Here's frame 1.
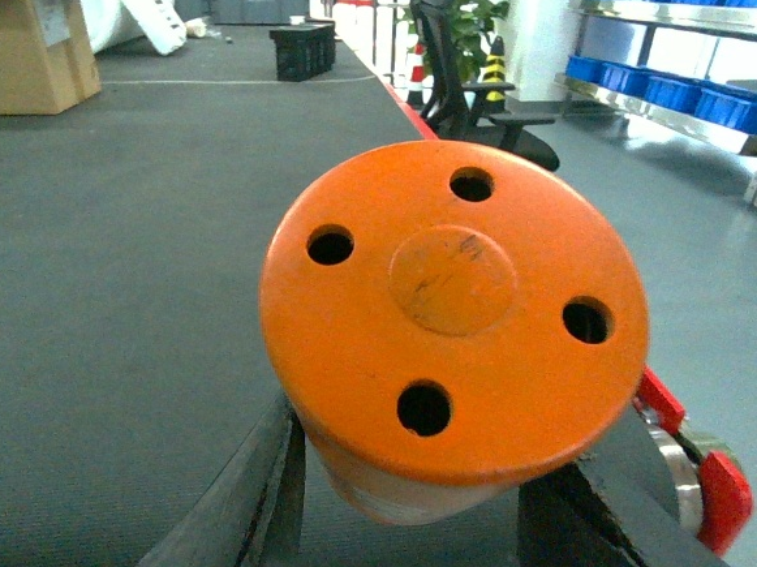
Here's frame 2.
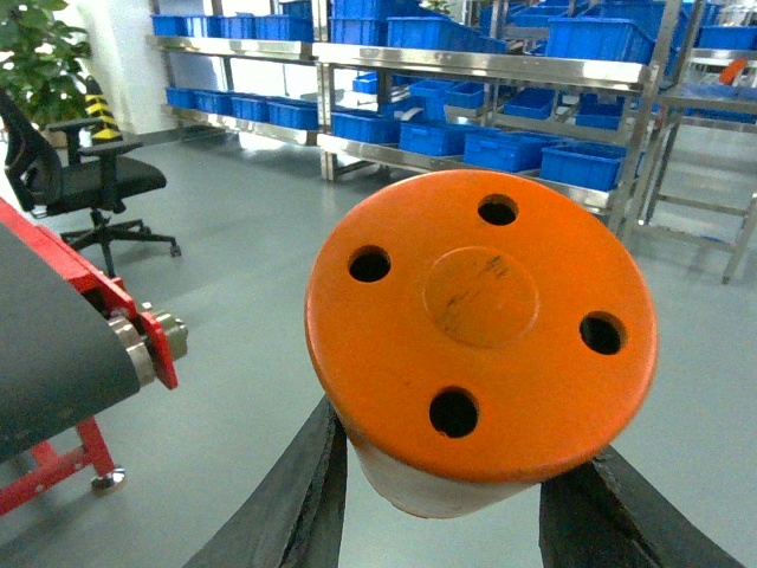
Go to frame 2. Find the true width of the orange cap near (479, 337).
~47 millimeters.
